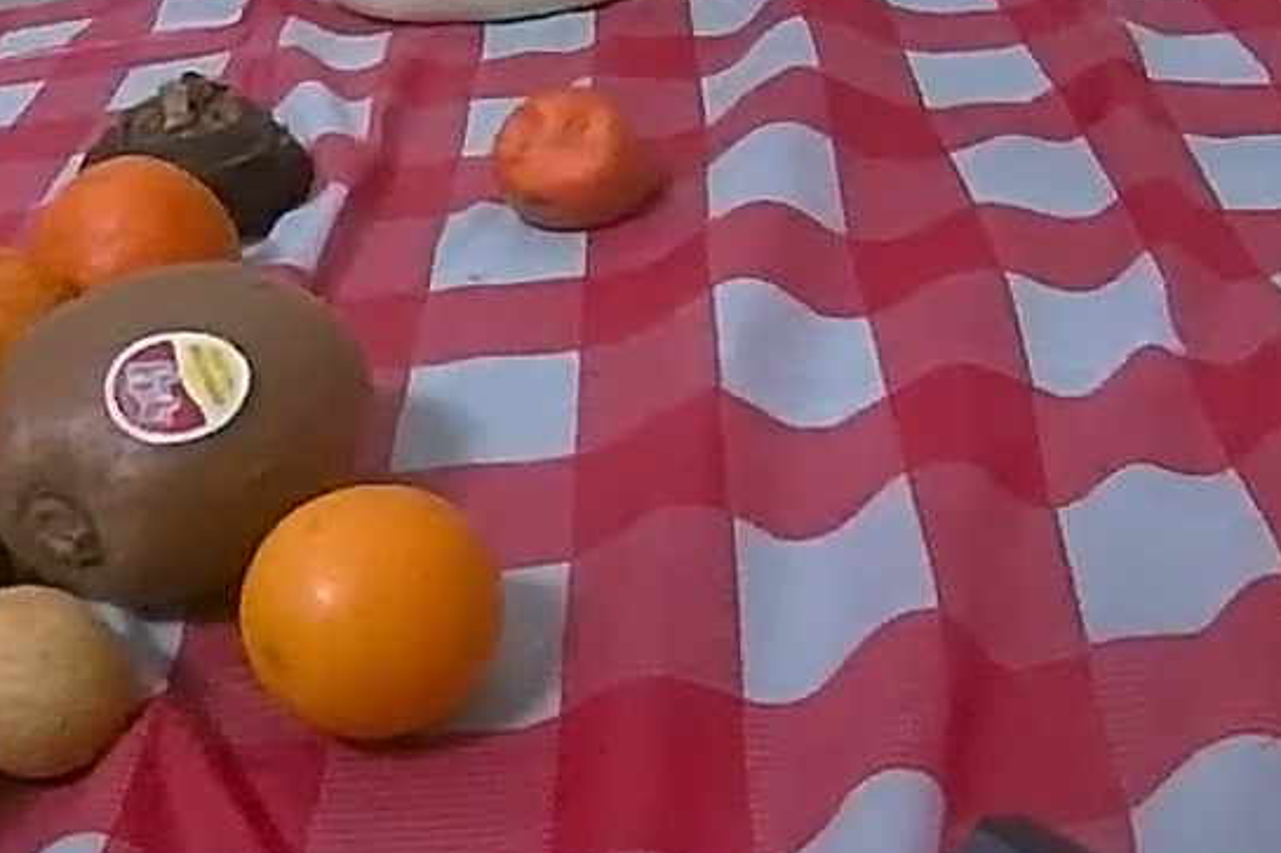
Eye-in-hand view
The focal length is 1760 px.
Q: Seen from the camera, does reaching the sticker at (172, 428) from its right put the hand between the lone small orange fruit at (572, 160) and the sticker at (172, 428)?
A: yes
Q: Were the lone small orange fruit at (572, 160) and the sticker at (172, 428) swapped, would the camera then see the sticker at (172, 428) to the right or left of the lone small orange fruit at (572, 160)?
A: right
